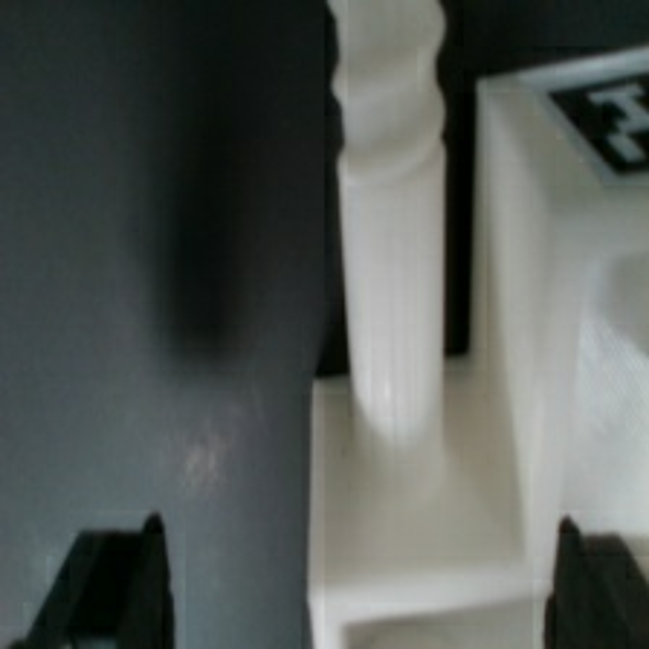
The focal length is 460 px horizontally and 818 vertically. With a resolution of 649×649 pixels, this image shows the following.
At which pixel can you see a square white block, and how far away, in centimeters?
(421, 508), 7.5 centimeters

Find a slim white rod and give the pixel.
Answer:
(392, 218)

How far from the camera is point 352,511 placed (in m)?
0.075

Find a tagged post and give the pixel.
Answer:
[580, 175]

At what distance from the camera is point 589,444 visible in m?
0.093

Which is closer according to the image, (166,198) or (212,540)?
(166,198)

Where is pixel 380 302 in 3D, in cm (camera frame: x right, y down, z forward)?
(0.8, -0.1, 6.8)

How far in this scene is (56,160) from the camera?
78 millimetres

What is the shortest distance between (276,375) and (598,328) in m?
0.061

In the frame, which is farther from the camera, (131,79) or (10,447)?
(10,447)

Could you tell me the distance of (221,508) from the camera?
0.101 meters

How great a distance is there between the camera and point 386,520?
0.074 m

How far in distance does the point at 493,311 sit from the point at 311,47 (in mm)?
40

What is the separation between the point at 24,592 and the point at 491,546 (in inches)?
4.13

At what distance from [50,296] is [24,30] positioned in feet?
0.089

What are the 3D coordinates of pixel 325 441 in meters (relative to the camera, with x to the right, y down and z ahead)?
(-0.001, 0.013, 0.084)

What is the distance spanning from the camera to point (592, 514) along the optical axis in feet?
0.321

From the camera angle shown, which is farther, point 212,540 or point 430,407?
point 212,540

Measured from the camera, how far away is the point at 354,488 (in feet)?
0.254

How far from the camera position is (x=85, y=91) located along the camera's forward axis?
0.074 m
